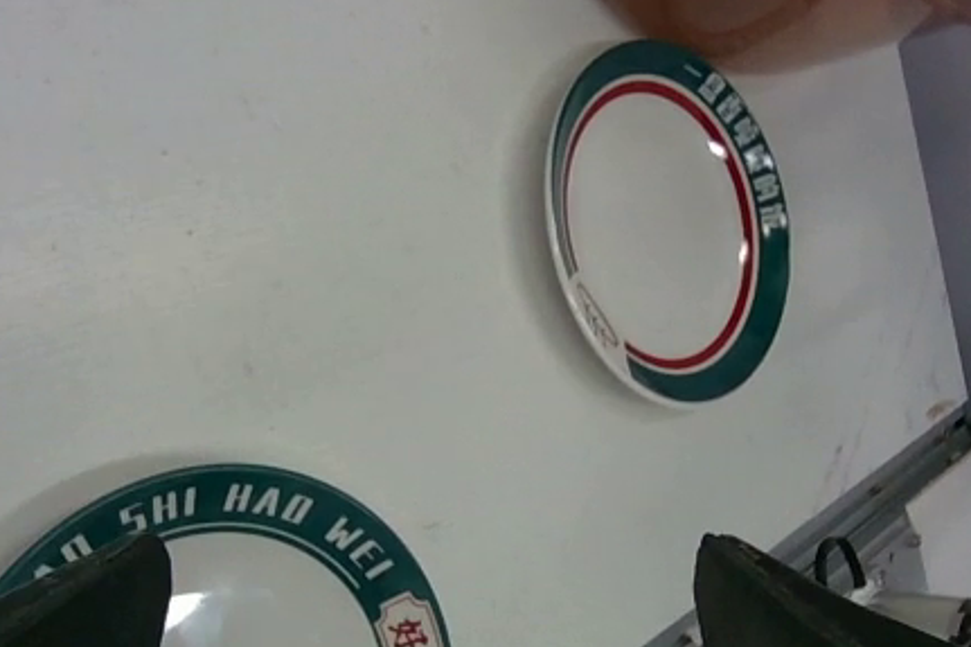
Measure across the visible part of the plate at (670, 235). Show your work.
Physical size ~ 19.5 cm
Edges: (624, 44), (712, 398)
Size in pixels = sqrt((712 - 624)**2 + (398 - 44)**2) = 365 px
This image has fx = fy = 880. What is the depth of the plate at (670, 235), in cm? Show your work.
Depth = focal length * physical size / size in pixels = 880 * 19.5 / 365 = 47.0 cm
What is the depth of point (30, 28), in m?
0.299
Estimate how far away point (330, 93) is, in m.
0.367
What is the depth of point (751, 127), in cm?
51.8
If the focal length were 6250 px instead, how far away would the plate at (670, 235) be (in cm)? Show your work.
Depth = focal length * physical size / size in pixels = 6250 * 19.5 / 365 = 333.9 cm
